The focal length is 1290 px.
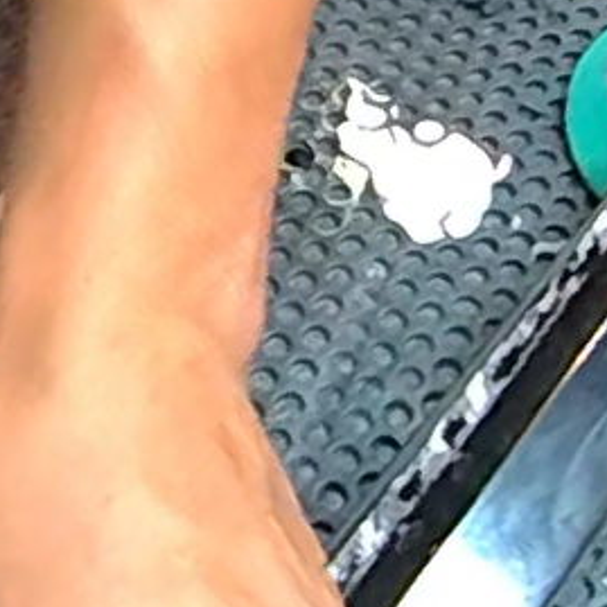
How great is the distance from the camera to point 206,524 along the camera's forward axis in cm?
23.0

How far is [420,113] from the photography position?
1.308 ft

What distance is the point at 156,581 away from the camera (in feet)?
0.72

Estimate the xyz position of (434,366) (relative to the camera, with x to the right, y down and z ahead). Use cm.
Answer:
(3.6, 1.7, 35.2)

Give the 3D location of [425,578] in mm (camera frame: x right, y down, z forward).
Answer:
(29, 64, 304)

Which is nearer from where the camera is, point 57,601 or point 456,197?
point 57,601

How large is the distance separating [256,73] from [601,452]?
0.13m

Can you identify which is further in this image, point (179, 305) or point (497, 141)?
point (497, 141)

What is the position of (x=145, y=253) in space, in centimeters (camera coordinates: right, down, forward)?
(-2.9, -1.0, 24.8)

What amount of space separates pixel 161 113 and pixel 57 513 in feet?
0.25

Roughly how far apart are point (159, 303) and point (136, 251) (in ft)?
0.04

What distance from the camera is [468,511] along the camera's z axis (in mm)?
308

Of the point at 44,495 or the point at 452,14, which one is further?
the point at 452,14

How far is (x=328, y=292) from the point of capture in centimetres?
36.5

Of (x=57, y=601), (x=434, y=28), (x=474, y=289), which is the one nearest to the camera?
(x=57, y=601)

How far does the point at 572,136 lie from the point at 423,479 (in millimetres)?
135

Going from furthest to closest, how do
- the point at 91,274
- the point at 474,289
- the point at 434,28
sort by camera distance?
the point at 434,28
the point at 474,289
the point at 91,274

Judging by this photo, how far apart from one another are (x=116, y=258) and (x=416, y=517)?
10.1 cm

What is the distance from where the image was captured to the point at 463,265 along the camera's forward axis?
36.9 centimetres

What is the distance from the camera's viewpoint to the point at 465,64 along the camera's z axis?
16.14 inches

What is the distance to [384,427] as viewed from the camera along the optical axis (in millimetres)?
343

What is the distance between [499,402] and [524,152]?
10.4cm

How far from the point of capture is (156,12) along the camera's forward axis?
0.25 meters
